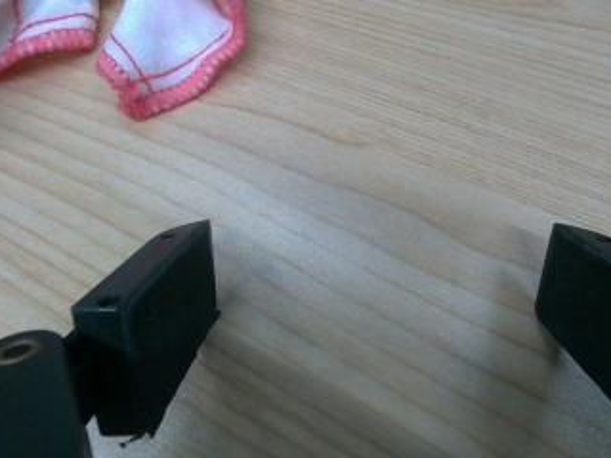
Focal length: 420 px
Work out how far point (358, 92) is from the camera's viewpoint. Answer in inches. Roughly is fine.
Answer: about 5 in
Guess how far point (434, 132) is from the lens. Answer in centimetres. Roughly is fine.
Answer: about 12 cm
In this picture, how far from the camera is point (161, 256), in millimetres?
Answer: about 72 mm
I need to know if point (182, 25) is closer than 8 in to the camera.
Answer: yes
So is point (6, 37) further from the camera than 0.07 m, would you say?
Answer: yes
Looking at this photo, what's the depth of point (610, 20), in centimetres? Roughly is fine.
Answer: about 14 cm
